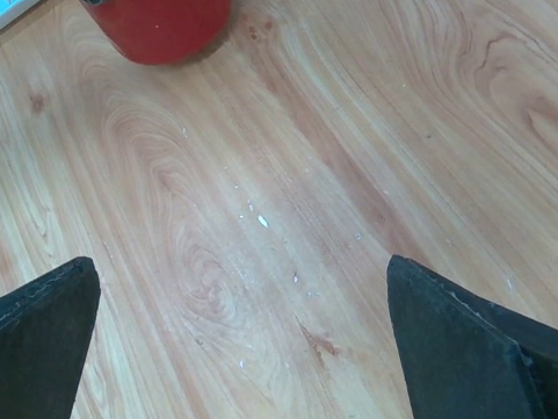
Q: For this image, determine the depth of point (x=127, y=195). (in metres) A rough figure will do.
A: Approx. 0.31 m.
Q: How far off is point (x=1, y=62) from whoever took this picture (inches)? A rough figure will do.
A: Approx. 15 in.
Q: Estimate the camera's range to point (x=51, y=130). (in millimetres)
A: Approx. 341 mm.
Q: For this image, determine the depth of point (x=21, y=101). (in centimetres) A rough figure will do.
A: Approx. 36 cm.
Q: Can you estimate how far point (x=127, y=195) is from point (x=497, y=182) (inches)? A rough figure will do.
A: Approx. 8 in.
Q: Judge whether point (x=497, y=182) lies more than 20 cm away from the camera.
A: Yes.
